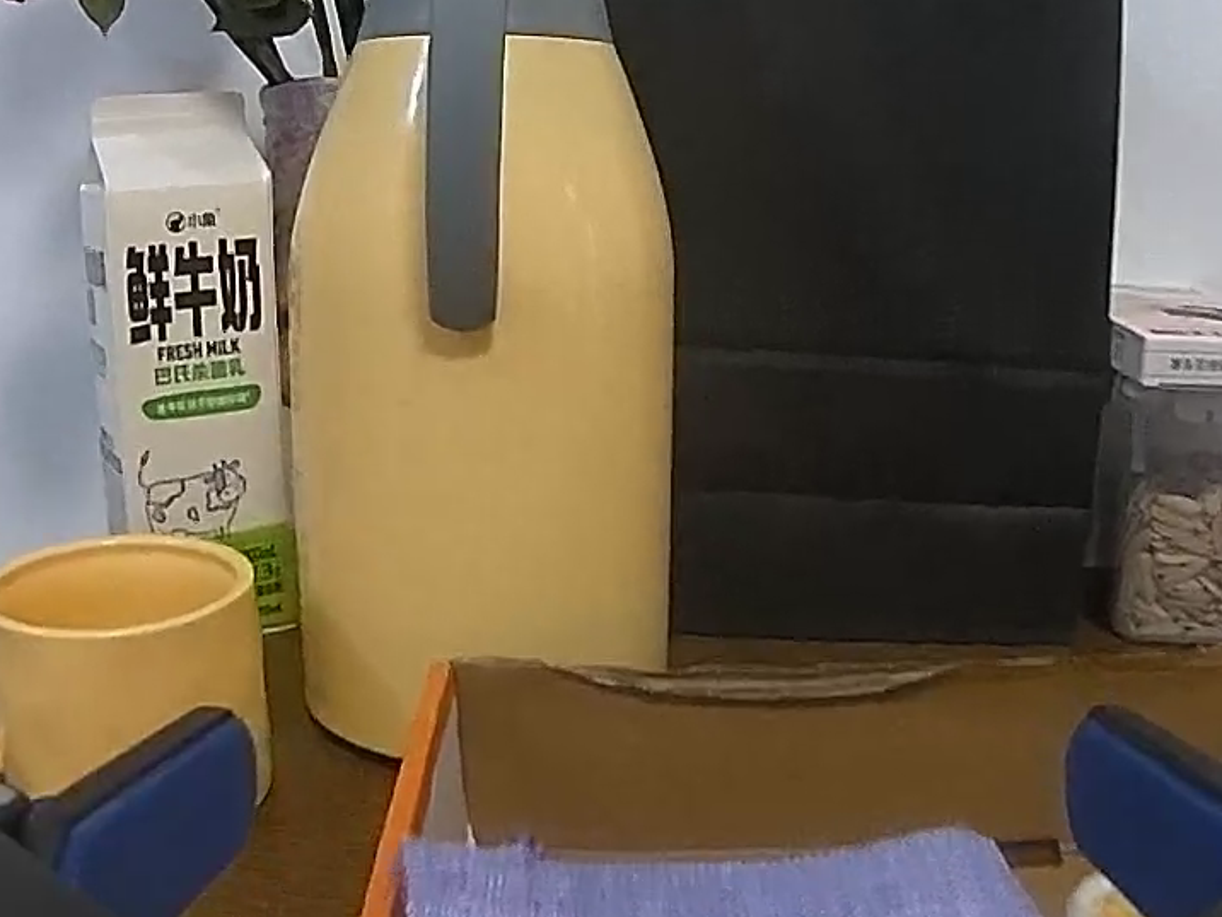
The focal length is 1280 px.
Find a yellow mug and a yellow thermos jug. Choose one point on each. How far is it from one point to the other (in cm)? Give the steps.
Yellow mug: pixel (125, 677), depth ≈ 34.8 cm
Yellow thermos jug: pixel (485, 229), depth ≈ 36.7 cm
Difference across the image ≈ 16.9 cm
Depth difference = 36.7 - 34.8 = 1.9 cm
Distance = √(difference across the image² + depth difference²) = √(16.9² + 1.9²) = 17.0 cm
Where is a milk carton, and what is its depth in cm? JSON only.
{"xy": [181, 284], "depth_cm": 48.9}
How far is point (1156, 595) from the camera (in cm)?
54.5
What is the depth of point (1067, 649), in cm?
54.6
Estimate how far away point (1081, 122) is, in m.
0.510
